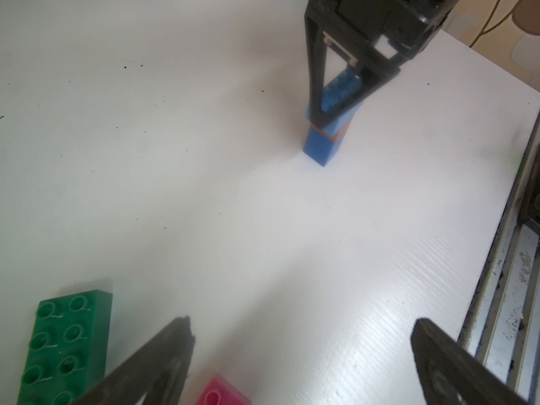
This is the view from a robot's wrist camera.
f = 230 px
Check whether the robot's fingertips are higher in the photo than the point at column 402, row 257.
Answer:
No.
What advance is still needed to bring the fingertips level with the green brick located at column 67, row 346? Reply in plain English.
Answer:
Measured along the approach axis, the fingertips are short of the green brick located at column 67, row 346 by 2.3 cm.
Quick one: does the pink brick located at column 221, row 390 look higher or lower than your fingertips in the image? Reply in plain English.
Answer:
In the image, the pink brick located at column 221, row 390 appears lower than the fingertips.
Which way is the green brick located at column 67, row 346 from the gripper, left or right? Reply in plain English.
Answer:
To grasp the green brick located at column 67, row 346, the jaws have to slide left.
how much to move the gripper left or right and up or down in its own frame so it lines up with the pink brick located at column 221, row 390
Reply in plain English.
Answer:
Aligning the claw with the pink brick located at column 221, row 390 in the end effector's frame takes 5.3 cm left and 8.0 cm down.
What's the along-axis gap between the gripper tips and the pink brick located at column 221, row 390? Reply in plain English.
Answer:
To be level with the pink brick located at column 221, row 390, the gripper must still advance 1.6 cm.
